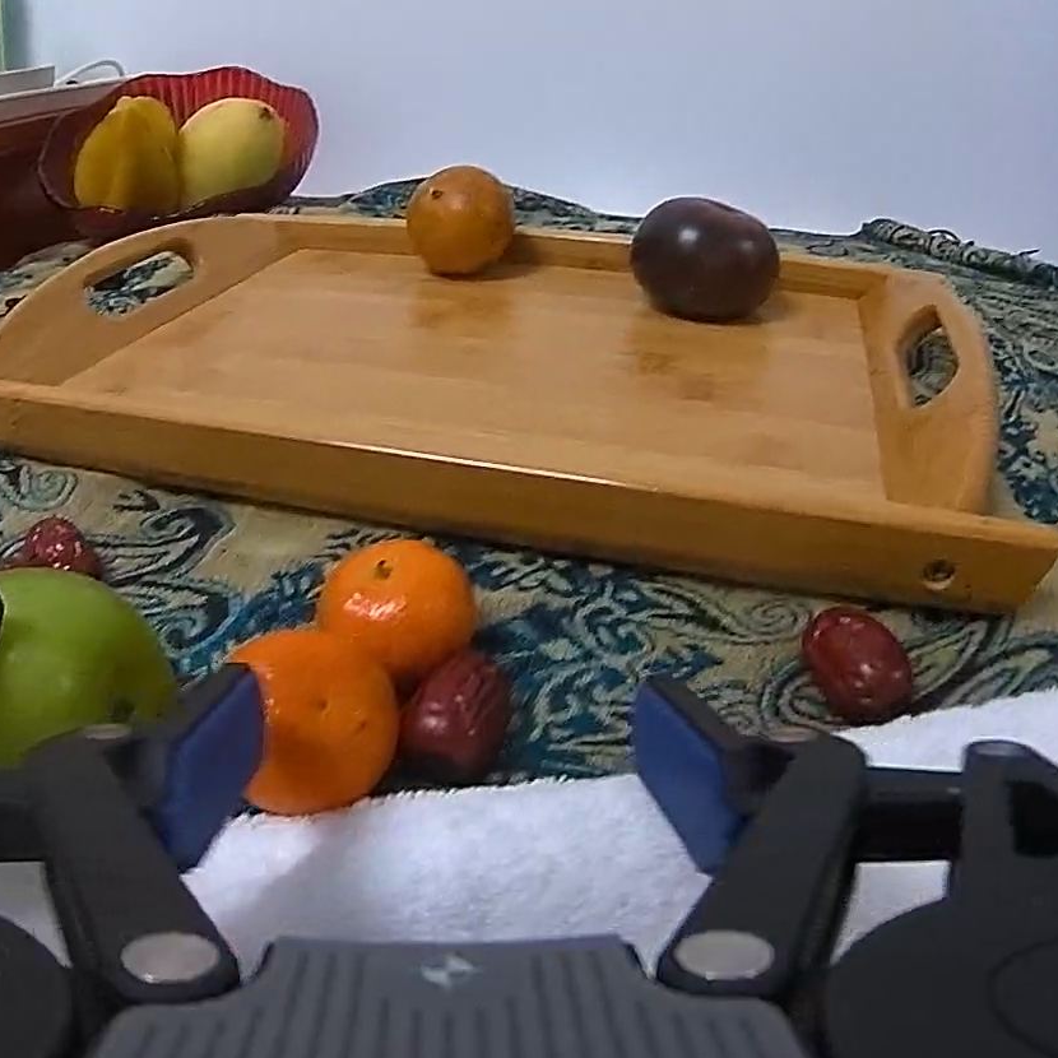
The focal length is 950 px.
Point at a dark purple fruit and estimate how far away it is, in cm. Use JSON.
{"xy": [706, 261], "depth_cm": 38.3}
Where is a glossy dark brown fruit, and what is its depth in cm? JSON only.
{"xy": [862, 669], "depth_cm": 19.4}
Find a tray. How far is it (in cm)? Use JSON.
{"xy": [523, 405], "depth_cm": 32.3}
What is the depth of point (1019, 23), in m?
0.637
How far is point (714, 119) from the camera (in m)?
0.759
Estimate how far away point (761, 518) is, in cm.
22.7
